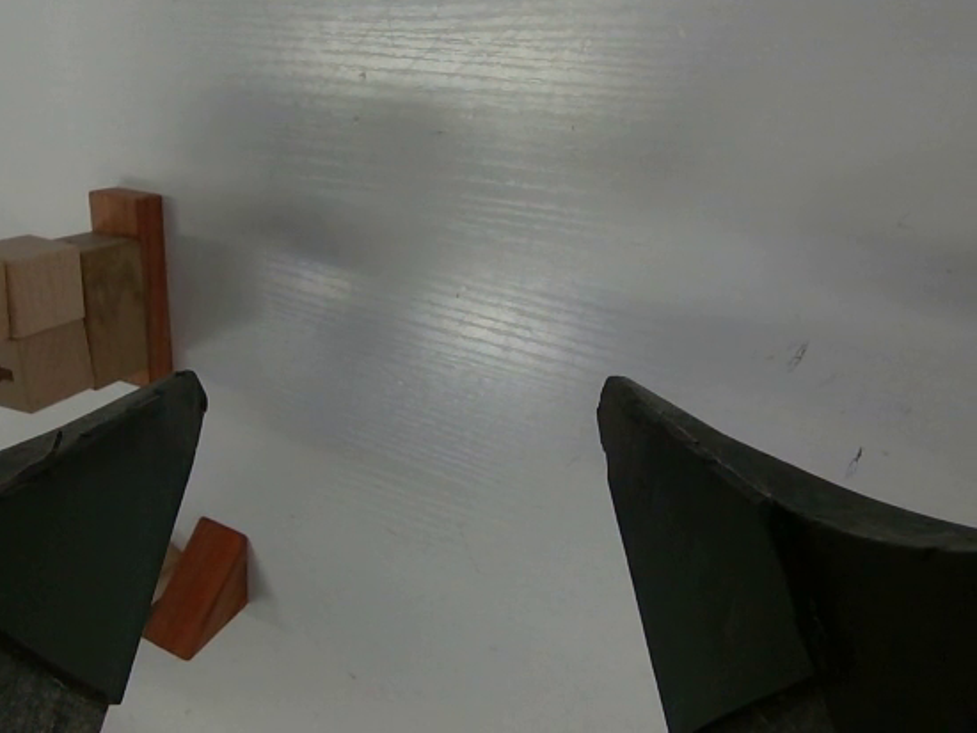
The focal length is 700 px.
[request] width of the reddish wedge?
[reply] 0.036 meters
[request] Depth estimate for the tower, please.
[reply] 0.258 meters
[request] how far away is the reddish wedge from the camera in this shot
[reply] 0.330 meters
